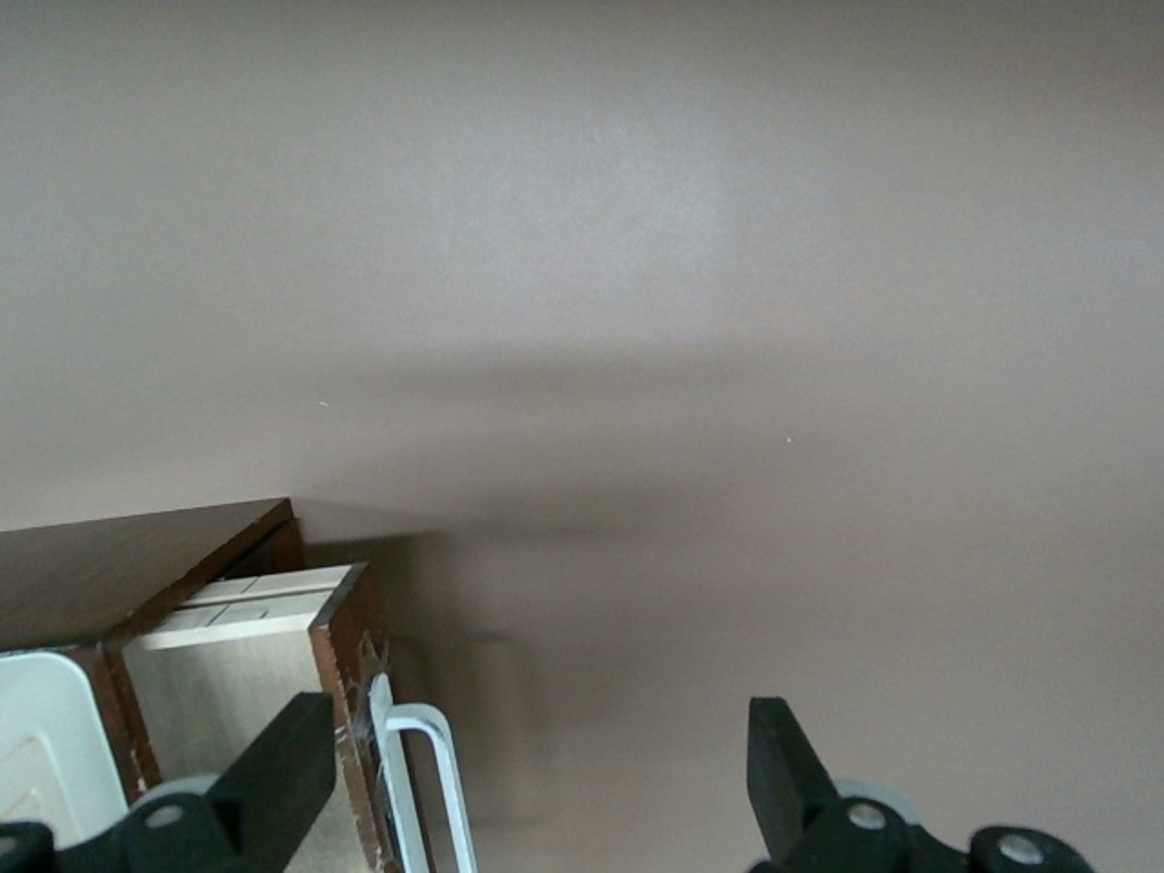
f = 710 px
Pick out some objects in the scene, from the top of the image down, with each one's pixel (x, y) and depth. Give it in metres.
brown wooden drawer cabinet: [84, 592], 0.374 m
white plastic container: [57, 761], 0.294 m

